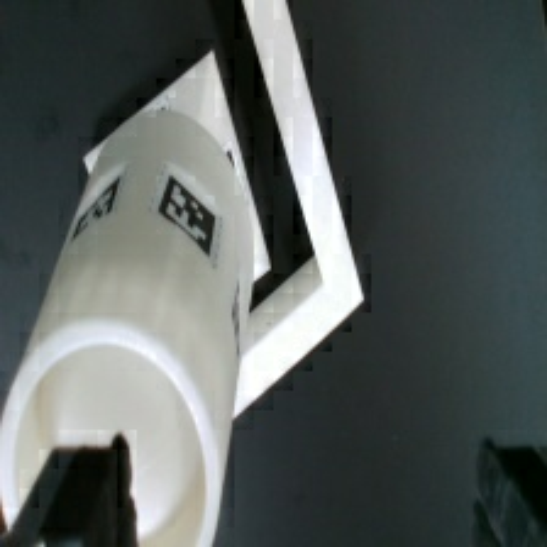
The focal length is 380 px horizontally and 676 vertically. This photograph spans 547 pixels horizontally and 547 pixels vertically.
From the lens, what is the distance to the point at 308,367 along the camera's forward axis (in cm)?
28.8

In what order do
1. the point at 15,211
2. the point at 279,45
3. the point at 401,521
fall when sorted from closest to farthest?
the point at 279,45
the point at 15,211
the point at 401,521

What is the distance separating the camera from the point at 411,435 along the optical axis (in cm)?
30.9

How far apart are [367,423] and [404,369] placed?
37 millimetres

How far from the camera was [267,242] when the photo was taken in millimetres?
263

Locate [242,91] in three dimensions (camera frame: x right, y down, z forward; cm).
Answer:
(-2.2, -6.3, 24.3)

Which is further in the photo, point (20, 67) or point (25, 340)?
point (25, 340)

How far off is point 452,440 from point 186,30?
26.6 centimetres

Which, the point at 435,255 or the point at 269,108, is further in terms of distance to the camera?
the point at 435,255

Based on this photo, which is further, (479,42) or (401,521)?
(401,521)

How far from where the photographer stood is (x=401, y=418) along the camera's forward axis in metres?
0.305

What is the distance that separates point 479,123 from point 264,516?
0.750 feet

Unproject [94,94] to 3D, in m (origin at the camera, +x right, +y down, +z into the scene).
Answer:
(-0.111, -0.060, 0.235)

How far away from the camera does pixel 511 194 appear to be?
27.7cm

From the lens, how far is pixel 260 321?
0.255 metres

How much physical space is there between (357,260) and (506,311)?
12.1 centimetres

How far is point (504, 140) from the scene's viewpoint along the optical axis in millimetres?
268

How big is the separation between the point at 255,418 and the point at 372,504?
10.9 cm

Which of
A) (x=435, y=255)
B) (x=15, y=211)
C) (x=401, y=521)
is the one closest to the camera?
(x=15, y=211)

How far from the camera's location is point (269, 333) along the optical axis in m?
0.248

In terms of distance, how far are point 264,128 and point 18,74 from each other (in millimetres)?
147

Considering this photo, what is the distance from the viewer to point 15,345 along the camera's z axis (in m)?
0.262

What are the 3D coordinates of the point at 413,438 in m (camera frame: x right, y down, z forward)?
(0.109, 0.076, 0.310)
